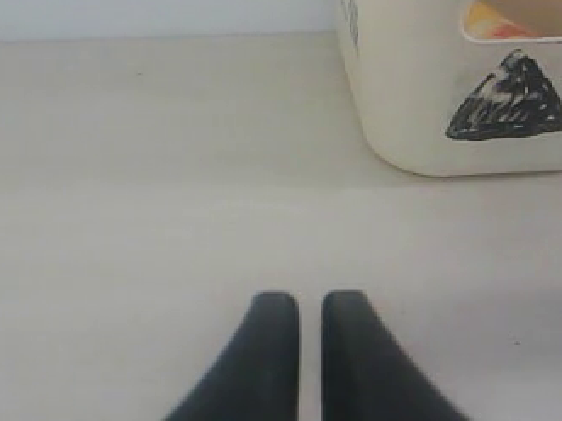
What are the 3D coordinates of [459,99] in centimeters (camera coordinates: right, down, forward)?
(9.9, -6.2, 45.6)

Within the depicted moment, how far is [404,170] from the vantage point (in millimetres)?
500

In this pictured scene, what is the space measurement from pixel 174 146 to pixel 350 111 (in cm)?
12.5

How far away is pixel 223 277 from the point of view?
0.431 m

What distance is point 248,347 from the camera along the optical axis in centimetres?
9.9

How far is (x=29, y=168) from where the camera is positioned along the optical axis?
52.5cm

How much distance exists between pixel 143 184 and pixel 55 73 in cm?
18.0

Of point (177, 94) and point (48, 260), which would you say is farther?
point (177, 94)

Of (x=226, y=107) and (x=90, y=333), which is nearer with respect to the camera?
(x=90, y=333)

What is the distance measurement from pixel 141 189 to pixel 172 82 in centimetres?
14.5

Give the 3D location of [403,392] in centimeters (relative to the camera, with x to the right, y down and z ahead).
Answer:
(1.3, 1.9, 8.7)

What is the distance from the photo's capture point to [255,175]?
1.671 ft

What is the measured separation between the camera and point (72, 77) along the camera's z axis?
2.066ft

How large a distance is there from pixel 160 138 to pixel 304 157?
0.099 m

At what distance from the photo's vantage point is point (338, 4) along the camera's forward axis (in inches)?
22.33

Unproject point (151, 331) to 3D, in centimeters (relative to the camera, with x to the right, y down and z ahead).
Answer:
(-6.0, 5.7, 40.1)

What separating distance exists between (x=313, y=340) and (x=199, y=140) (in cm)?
44.5

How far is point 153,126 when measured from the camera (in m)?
0.565

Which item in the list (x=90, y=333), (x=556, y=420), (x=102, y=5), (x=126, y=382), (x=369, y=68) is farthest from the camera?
(x=102, y=5)

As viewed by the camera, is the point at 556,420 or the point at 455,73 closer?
the point at 556,420

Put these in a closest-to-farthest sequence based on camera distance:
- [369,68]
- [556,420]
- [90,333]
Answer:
[556,420]
[90,333]
[369,68]

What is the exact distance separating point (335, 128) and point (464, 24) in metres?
0.127

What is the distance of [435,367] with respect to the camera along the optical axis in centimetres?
37.6
